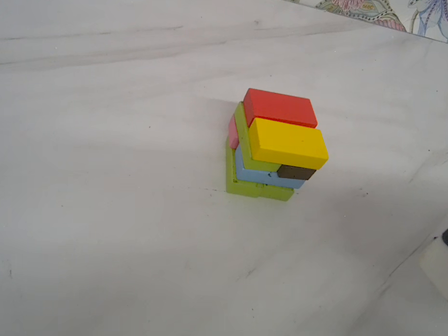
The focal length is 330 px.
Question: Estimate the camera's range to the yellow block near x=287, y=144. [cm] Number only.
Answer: 25.7

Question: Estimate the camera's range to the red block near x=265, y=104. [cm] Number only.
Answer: 27.4

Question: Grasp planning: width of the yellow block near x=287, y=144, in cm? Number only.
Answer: 3.4

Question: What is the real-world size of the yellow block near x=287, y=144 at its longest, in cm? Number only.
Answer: 6.5

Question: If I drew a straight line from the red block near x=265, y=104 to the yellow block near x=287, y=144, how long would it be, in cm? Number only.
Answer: 4.1

